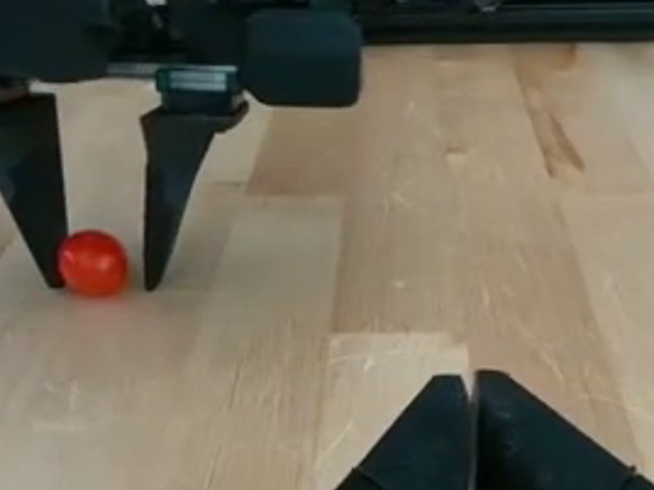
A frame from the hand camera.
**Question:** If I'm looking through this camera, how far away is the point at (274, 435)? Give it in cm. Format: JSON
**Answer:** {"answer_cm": 23.6}

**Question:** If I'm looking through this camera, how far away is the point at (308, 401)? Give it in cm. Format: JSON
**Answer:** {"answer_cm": 24.7}

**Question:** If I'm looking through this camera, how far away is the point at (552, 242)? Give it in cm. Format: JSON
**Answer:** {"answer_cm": 31.4}

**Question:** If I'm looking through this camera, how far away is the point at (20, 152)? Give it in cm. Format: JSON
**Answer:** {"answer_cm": 28.2}

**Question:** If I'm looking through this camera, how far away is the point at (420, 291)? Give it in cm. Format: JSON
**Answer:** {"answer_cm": 29.2}

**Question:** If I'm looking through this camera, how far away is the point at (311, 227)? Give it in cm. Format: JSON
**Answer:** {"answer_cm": 33.5}

